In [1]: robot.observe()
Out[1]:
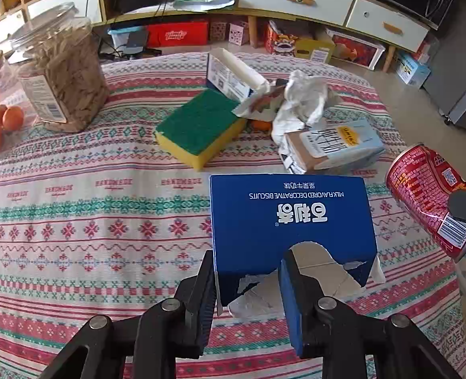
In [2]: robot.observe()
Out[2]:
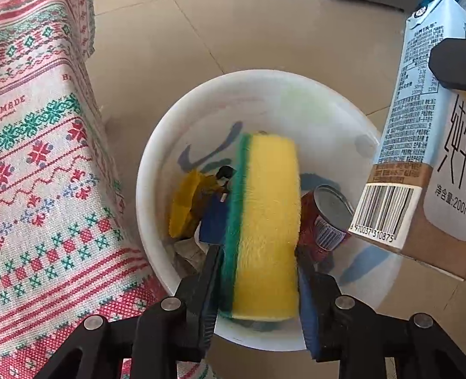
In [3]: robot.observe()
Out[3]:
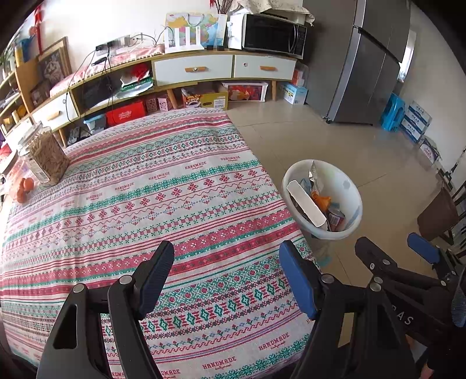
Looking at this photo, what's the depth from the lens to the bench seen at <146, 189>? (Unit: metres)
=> 0.291
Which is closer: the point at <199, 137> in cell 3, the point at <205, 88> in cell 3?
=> point at <199, 137> in cell 3
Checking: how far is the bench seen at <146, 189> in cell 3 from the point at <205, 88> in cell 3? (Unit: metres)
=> 1.093
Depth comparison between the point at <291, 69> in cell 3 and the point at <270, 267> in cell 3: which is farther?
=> point at <291, 69> in cell 3
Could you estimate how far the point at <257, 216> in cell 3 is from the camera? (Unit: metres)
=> 0.275
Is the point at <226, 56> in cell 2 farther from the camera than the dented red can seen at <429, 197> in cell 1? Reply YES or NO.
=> YES
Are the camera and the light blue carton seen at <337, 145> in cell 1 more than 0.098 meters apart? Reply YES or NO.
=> YES
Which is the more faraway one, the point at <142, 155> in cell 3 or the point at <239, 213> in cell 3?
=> point at <142, 155> in cell 3
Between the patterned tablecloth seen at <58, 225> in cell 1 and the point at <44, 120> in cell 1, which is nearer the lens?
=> patterned tablecloth seen at <58, 225> in cell 1
